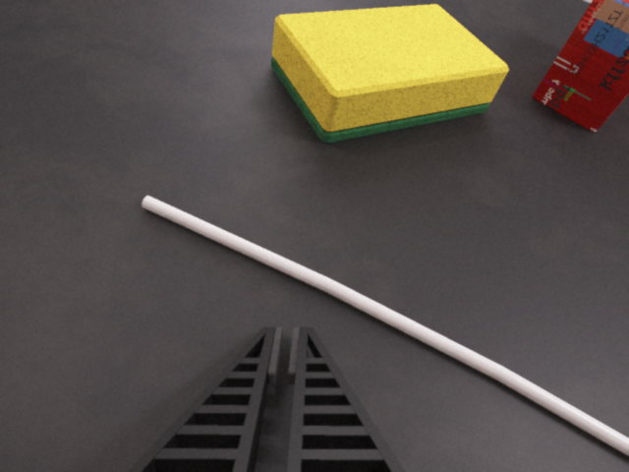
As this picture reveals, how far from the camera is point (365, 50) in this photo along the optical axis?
0.22m

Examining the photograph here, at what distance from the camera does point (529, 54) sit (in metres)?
0.31

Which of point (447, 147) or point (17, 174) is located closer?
point (17, 174)

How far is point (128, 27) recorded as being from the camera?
0.25 m

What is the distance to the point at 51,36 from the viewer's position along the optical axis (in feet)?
0.77

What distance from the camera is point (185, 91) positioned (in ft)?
0.74

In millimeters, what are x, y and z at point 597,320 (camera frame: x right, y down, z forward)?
(114, 34, 179)

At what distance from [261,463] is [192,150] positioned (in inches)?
5.24

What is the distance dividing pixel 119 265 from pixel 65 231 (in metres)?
0.03

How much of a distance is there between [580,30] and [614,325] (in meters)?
0.16

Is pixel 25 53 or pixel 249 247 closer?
pixel 249 247

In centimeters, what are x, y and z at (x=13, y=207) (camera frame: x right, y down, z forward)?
(-11.3, -1.1, 16.7)

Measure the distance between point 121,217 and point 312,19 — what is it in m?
0.14

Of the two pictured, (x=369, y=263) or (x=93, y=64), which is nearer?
(x=369, y=263)

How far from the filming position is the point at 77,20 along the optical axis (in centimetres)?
24.9

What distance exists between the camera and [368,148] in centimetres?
22.1

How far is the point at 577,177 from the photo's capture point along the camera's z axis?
0.769 feet
